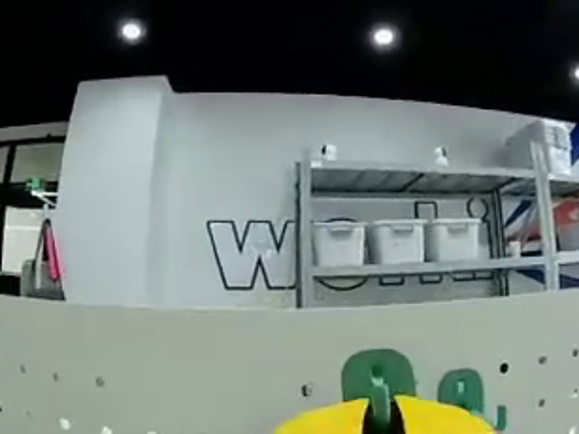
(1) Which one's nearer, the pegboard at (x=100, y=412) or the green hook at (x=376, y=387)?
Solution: the green hook
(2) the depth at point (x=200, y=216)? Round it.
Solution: approximately 2.6 m
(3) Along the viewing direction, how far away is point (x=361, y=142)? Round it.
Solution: approximately 2.8 m
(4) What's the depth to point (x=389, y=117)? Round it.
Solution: approximately 2.9 m
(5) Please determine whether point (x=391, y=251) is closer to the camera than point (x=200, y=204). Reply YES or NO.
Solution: YES
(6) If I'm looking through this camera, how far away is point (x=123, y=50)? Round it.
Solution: approximately 2.7 m
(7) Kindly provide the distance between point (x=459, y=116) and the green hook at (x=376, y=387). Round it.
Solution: approximately 3.2 m
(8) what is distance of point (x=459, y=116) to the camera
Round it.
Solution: approximately 2.9 m
